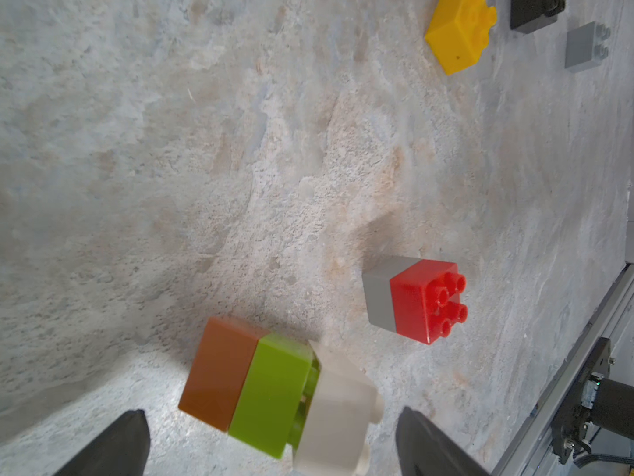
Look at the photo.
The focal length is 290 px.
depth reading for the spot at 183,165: 10.6 centimeters
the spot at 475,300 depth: 25.9 centimeters
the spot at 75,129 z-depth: 8.4 centimeters
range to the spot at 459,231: 23.5 centimeters
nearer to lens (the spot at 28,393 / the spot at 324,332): The spot at 28,393
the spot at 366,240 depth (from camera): 17.3 centimeters
